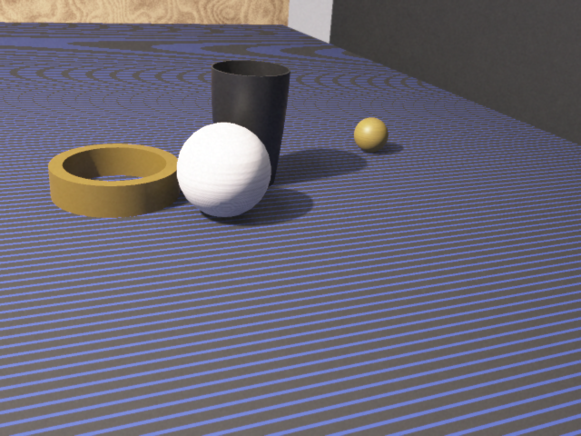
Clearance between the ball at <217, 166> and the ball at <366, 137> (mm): 163 millimetres
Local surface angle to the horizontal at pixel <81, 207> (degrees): 90°
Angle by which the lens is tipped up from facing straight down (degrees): 66°
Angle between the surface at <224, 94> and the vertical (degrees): 3°
